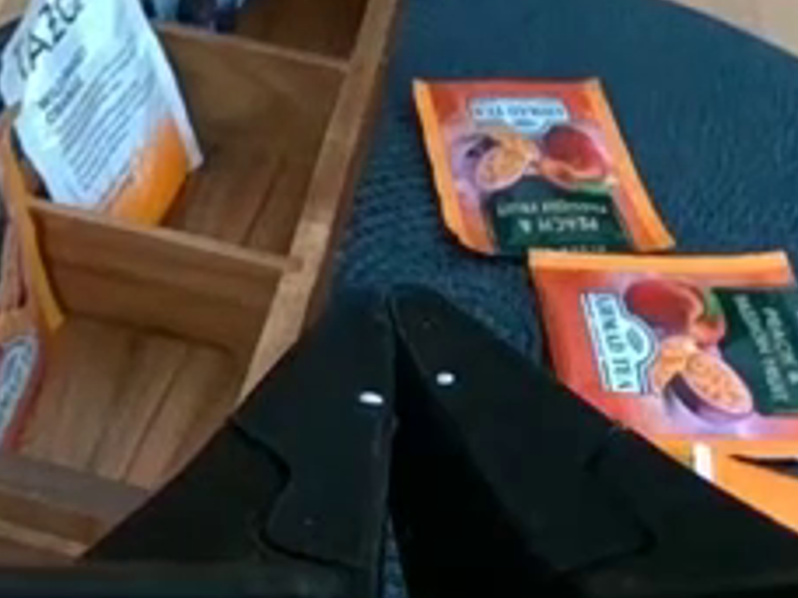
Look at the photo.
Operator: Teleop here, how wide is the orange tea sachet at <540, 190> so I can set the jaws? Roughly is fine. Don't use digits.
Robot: seven centimetres
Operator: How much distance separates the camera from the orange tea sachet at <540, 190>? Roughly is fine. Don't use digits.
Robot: thirty-five centimetres
